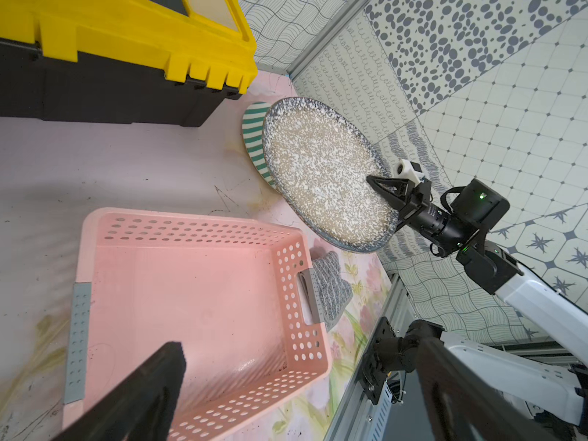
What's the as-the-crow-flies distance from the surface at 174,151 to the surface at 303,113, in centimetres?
21.8

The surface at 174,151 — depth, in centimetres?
40.0

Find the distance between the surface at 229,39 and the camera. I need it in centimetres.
30.5

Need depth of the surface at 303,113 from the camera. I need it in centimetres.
41.3

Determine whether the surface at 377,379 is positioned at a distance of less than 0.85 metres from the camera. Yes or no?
yes

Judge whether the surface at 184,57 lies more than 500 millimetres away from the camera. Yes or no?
no

